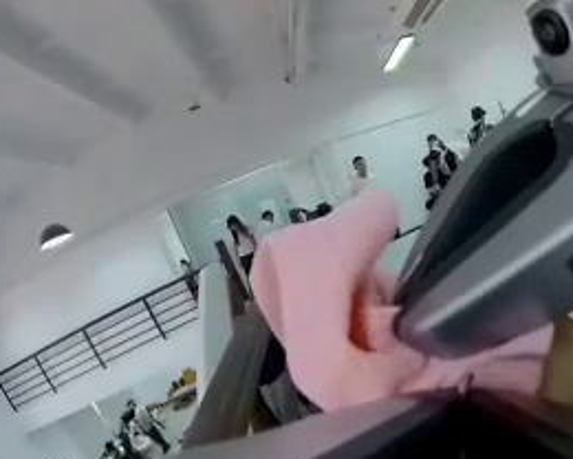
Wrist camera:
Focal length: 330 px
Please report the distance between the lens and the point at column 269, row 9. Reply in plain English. From where the picture was taken, the point at column 269, row 9 is about 13.1 ft away.
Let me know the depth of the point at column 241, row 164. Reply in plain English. The distance from the camera to the point at column 241, row 164 comes out to 20.7 ft.
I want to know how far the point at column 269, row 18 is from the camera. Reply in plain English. The camera sees the point at column 269, row 18 at a depth of 13.8 ft.
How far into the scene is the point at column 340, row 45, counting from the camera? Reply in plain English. The estimated depth of the point at column 340, row 45 from the camera is 17.1 ft.
